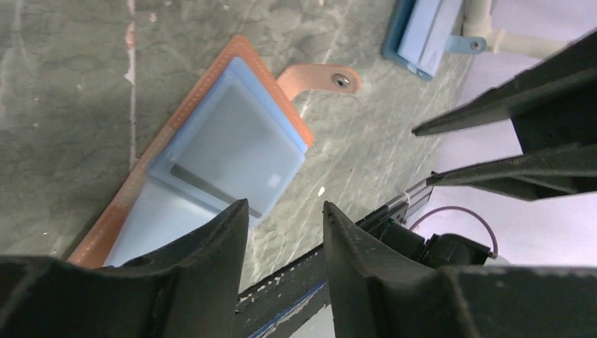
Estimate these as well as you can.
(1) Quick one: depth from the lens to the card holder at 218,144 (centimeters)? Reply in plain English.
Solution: The depth is 16.1 cm.
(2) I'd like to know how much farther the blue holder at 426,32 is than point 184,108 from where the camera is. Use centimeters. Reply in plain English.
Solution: Something like 16.1 cm.
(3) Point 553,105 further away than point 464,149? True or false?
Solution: false
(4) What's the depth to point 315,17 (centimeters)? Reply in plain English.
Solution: Approximately 19.3 cm.
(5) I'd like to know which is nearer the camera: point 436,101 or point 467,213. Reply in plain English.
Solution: Closer: point 436,101
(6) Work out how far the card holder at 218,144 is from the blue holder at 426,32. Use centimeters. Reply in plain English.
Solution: Around 26.0 cm.
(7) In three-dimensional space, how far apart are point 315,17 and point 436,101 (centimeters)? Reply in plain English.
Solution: Somewhere around 34.2 cm.
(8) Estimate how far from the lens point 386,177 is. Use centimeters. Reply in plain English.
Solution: I'd say 41.9 cm.
